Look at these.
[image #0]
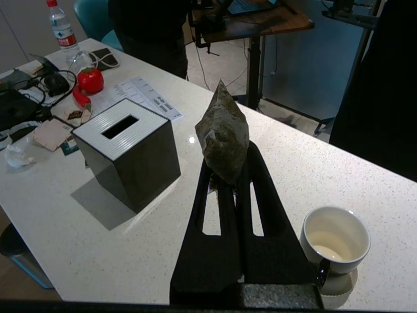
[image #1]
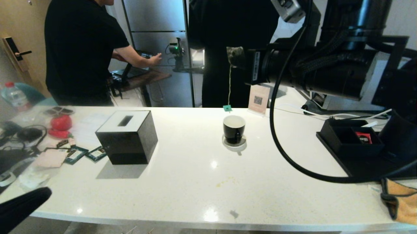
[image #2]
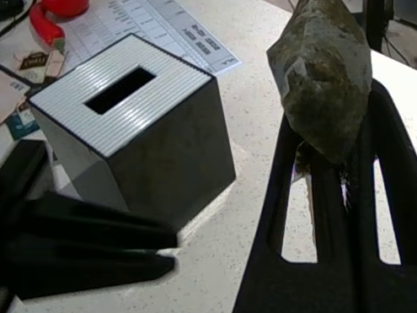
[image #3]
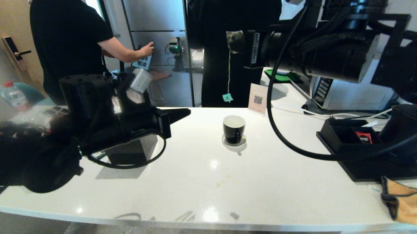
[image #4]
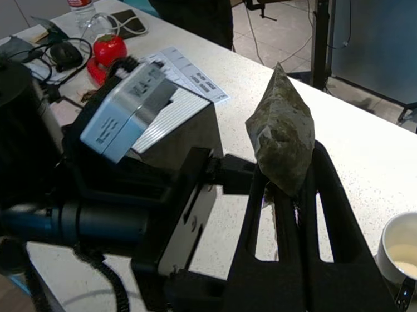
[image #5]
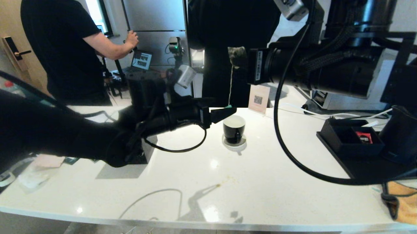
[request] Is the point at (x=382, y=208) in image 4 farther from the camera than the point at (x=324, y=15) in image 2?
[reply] Yep
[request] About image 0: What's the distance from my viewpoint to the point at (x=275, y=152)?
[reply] 64.6 centimetres
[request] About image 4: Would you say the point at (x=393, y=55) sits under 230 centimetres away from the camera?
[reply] Yep
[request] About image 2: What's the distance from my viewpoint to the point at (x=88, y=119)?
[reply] 53.1 centimetres
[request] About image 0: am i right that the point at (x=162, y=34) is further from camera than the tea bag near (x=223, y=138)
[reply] Yep
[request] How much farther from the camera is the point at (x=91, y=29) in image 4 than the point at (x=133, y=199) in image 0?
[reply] 58.4 centimetres
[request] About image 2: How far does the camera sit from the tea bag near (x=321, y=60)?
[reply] 9.4 centimetres
